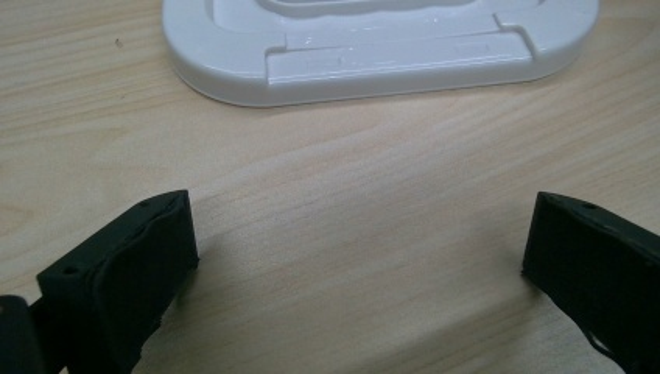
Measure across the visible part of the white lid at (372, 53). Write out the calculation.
True span ~ 14.7 cm
Endpoints: (170, 53), (578, 53)
Span in the image = 578 - 170 = 408 px
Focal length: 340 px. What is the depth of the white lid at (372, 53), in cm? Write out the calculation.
Distance from the camera = focal length * true span / span in the image = 340 * 14.7 / 408 = 12.2 cm
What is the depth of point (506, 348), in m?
0.09
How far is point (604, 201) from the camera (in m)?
0.10
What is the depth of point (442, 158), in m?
0.11
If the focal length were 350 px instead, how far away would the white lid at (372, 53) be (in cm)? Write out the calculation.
Distance from the camera = focal length * true span / span in the image = 350 * 14.7 / 408 = 12.6 cm
